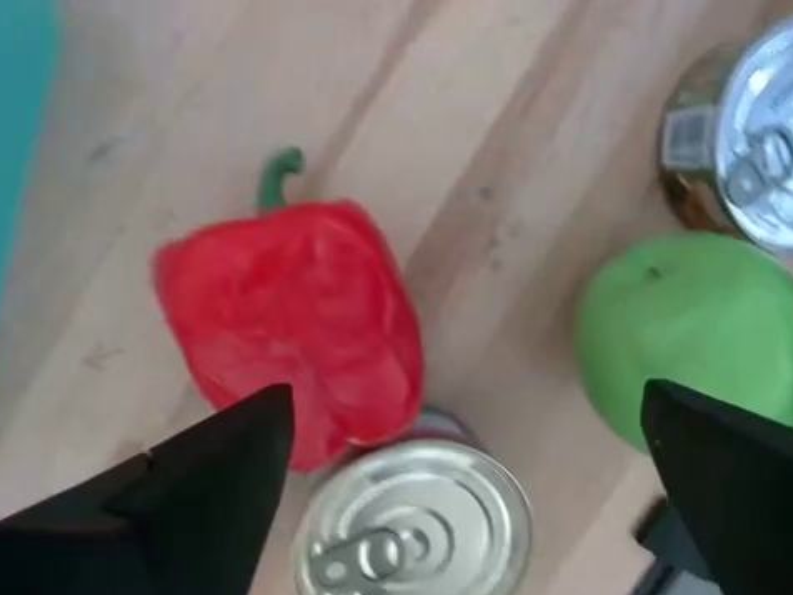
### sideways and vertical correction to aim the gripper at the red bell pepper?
4.1 centimeters left and 0.3 centimeters up.

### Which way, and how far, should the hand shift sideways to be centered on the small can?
Best guess: 1.1 centimeters left.

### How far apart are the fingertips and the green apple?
Estimated at 9.2 centimeters.

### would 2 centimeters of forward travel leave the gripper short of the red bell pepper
yes

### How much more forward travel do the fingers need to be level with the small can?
Estimated 5.1 centimeters.

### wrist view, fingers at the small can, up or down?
Down.

